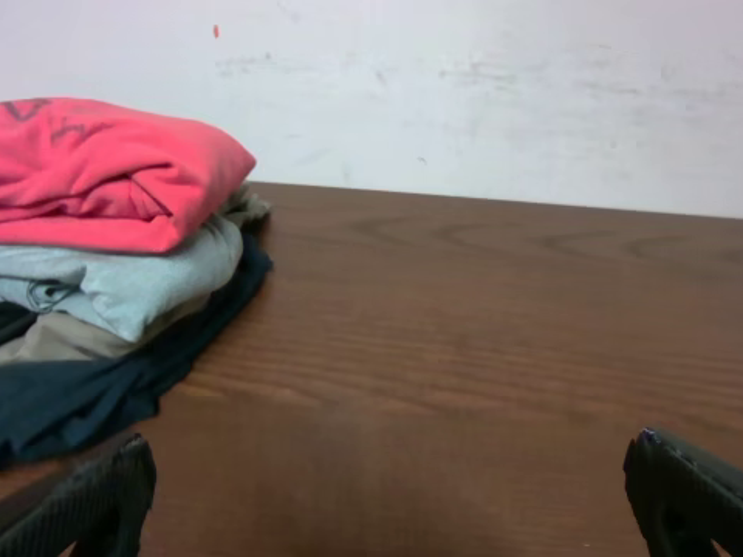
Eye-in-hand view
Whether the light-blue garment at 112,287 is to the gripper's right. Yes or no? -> No.
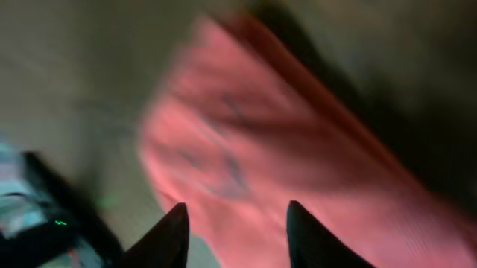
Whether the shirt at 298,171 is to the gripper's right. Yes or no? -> Yes.
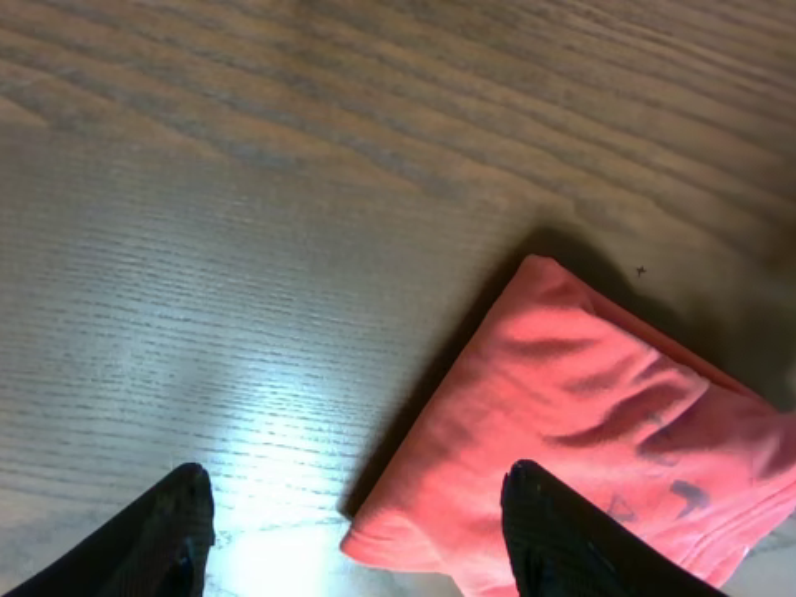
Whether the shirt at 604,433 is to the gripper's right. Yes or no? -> Yes.
